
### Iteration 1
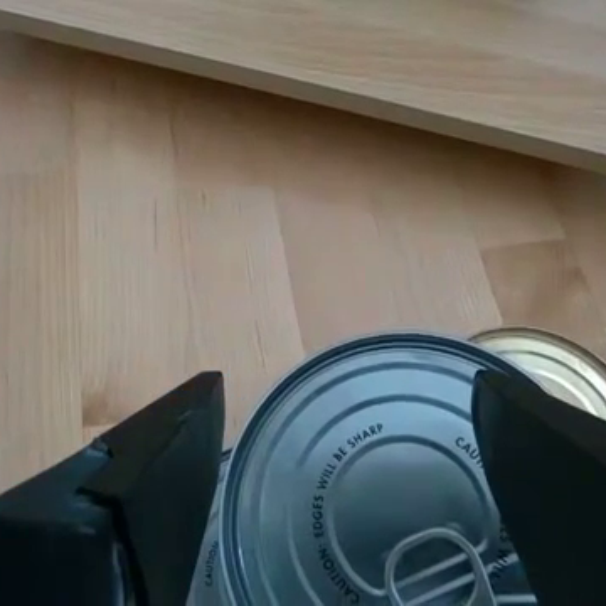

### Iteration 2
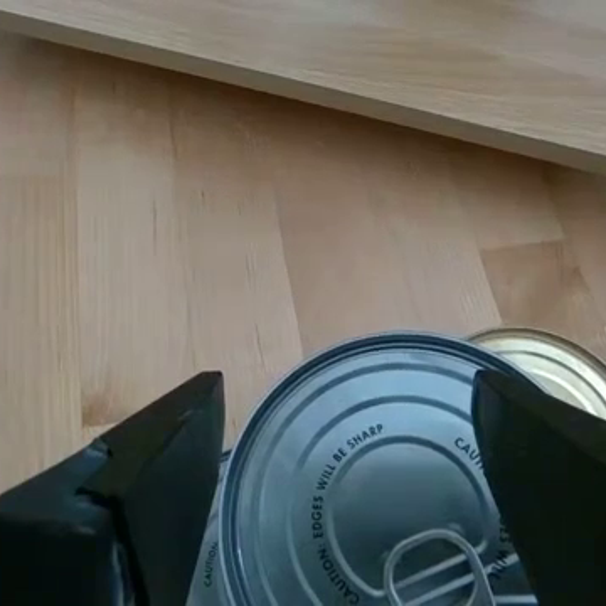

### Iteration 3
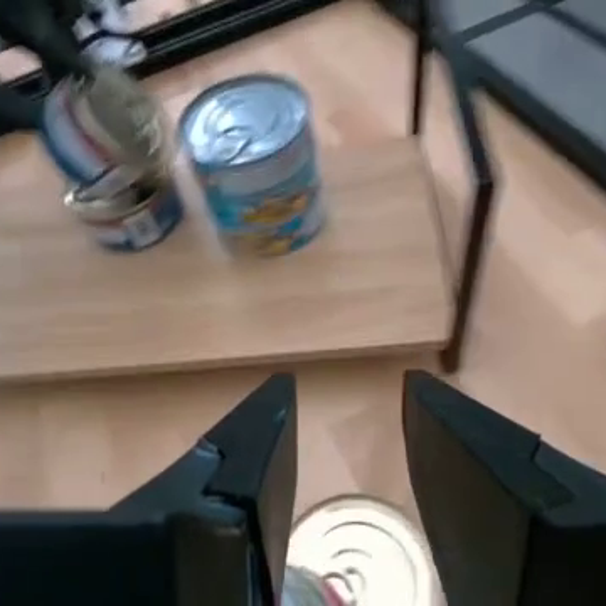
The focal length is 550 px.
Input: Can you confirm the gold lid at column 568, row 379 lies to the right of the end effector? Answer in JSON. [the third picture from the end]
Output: {"answer": true}
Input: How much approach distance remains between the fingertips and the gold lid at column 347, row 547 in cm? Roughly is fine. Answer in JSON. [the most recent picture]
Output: {"answer_cm": 13}
